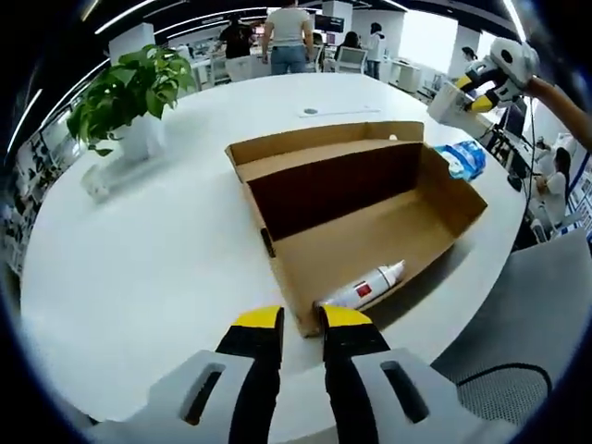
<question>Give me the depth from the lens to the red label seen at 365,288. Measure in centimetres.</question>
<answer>18.8 cm.</answer>
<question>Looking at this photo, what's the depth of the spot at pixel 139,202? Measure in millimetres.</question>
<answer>290 mm.</answer>
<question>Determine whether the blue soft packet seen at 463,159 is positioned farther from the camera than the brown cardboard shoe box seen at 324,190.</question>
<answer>Yes.</answer>
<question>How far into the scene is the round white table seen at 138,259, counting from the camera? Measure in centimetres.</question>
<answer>22.1 cm.</answer>
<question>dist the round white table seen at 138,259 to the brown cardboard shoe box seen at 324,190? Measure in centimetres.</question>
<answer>30.2 cm.</answer>
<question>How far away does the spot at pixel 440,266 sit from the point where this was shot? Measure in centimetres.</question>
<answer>23.0 cm.</answer>
